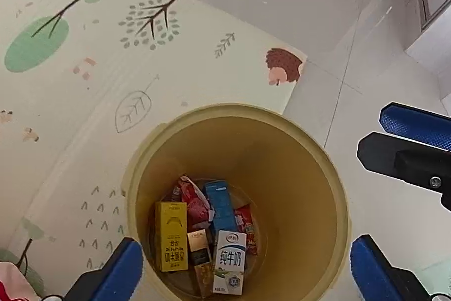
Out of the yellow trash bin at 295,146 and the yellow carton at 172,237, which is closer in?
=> the yellow trash bin
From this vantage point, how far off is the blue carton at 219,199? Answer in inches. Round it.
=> 22 inches
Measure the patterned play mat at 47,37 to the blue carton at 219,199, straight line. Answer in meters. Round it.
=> 0.64 meters
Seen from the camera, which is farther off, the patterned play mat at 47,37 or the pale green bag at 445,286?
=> the patterned play mat
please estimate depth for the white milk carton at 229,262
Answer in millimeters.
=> 515 millimeters
